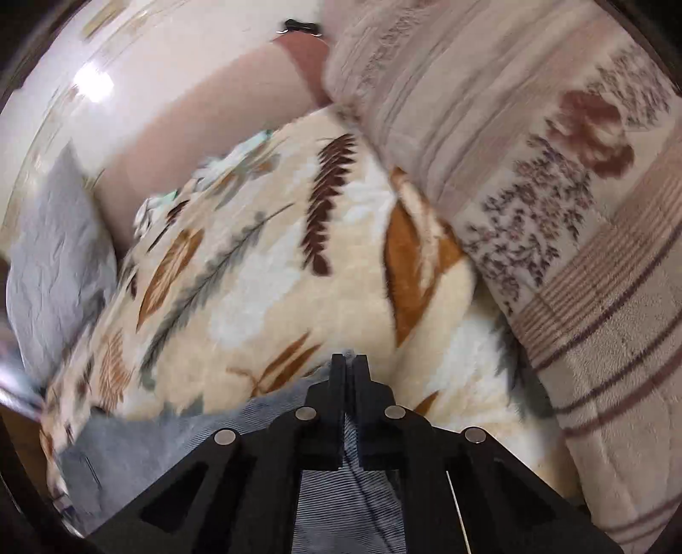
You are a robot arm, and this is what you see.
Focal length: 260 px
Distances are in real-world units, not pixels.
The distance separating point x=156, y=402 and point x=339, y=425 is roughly 25 cm.
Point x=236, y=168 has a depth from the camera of 40 cm.
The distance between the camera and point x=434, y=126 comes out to 17 cm.
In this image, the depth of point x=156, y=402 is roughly 21 cm.
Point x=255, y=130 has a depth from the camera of 45 cm.
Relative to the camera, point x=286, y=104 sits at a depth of 43 cm.
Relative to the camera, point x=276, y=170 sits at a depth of 34 cm.
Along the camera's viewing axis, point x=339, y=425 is 8 cm out.
